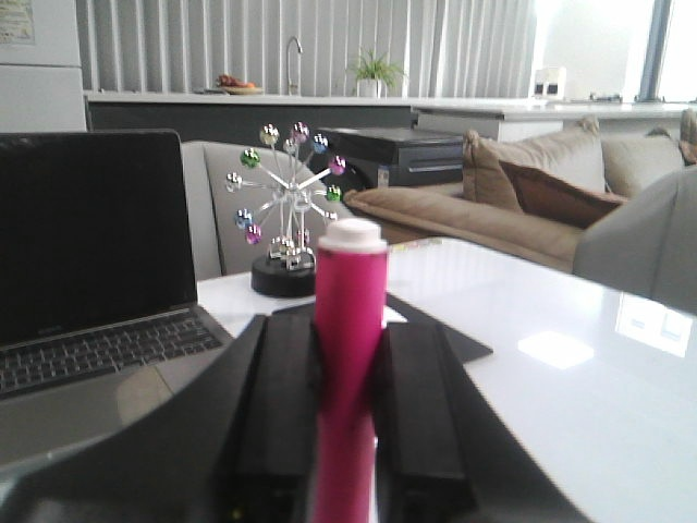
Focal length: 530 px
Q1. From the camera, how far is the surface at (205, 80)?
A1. 142.5in or so.

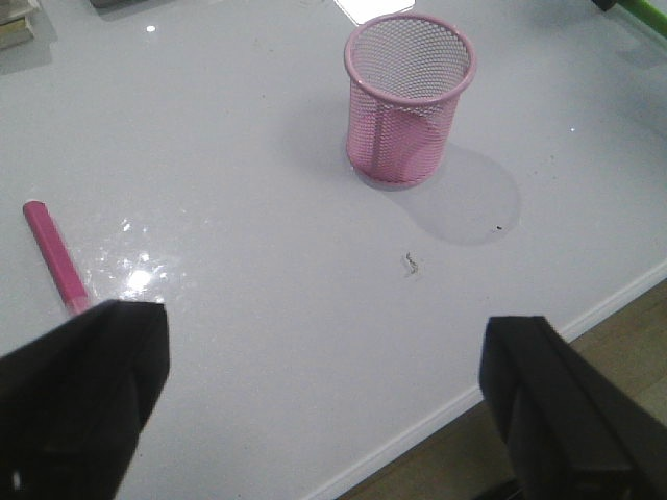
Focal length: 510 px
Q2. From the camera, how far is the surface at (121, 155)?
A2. 16.7in or so.

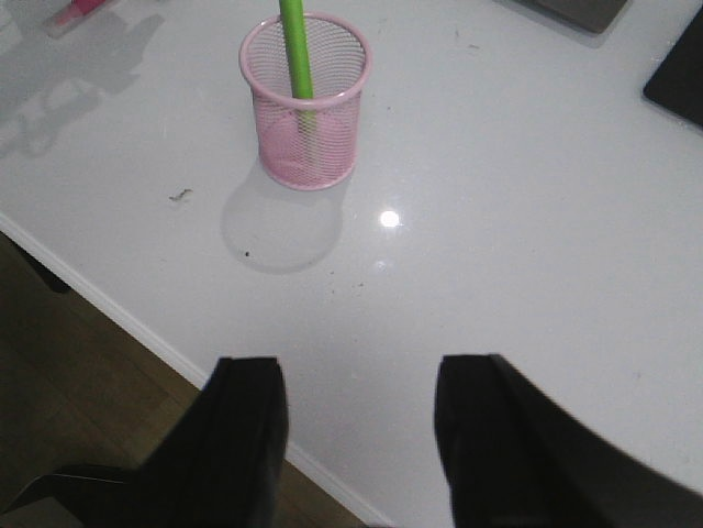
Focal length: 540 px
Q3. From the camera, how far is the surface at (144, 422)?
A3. 44.0in or so.

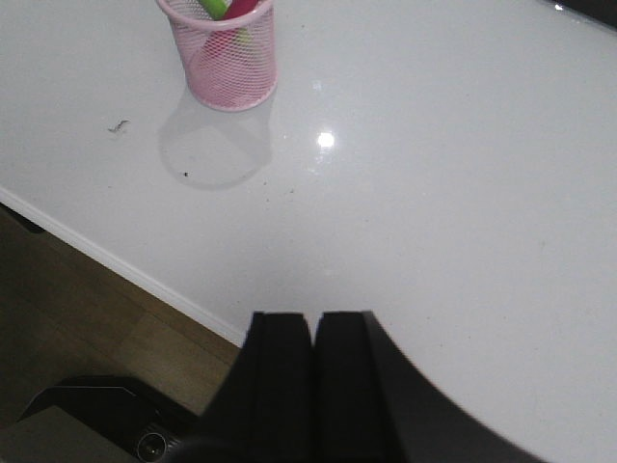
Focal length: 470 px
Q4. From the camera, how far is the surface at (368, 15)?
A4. 18.1in or so.

